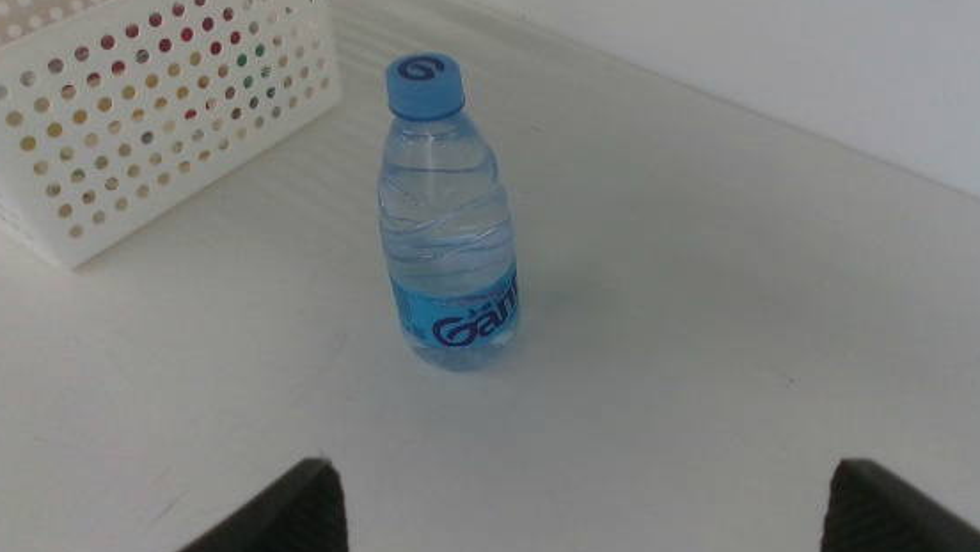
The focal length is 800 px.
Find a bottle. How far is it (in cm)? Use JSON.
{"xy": [448, 229], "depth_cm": 35.7}
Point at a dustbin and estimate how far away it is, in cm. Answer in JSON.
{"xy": [139, 103], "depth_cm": 47.0}
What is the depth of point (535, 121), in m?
0.592
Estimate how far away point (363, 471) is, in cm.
38.5
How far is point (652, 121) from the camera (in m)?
0.586
